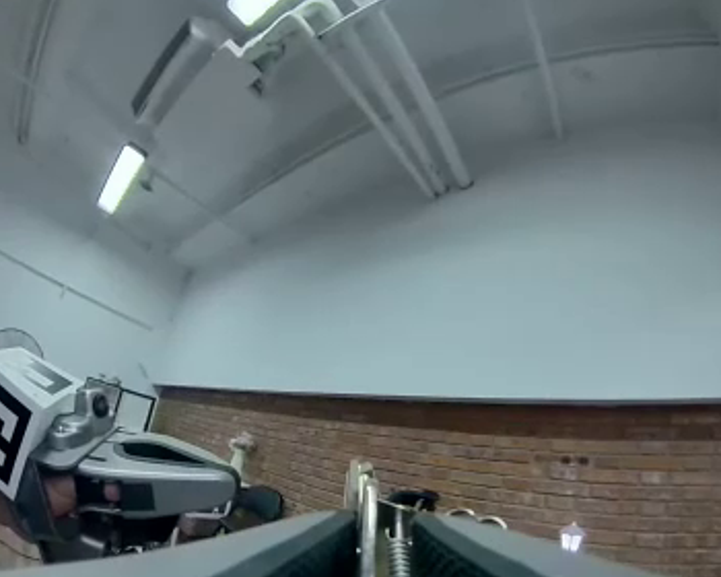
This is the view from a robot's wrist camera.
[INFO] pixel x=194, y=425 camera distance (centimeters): 271
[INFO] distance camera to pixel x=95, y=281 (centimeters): 351
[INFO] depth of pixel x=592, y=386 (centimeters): 96
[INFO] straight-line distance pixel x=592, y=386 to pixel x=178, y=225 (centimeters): 427
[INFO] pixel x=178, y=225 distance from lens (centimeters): 364
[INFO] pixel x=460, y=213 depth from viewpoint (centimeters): 187
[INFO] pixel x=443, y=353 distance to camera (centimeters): 142
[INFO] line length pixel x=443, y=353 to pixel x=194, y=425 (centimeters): 264
